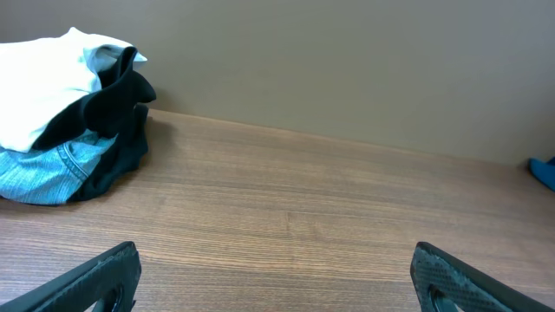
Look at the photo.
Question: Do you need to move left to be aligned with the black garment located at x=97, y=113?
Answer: yes

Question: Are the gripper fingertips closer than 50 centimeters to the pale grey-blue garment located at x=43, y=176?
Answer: yes

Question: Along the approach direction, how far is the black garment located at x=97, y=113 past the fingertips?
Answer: 275 millimeters

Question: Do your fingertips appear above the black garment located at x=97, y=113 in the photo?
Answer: no

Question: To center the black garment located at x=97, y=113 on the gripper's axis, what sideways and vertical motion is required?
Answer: left by 232 millimeters; down by 35 millimeters

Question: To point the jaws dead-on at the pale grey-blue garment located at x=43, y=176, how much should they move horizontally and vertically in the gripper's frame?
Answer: left by 250 millimeters; down by 78 millimeters

